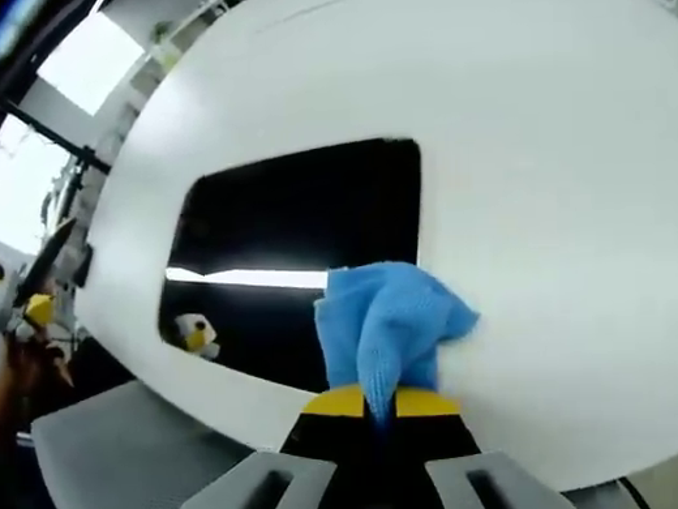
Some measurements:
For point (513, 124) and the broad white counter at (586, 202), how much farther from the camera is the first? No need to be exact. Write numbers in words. Three centimetres.
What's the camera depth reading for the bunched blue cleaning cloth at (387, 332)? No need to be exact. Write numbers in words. Ten centimetres.
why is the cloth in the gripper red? it's not red, the cloth is blue.
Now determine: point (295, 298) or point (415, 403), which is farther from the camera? Point (295, 298).
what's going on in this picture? a gripper with yellow tips is holding a blue cloth at the edge of a shiny black panel on a white surface.
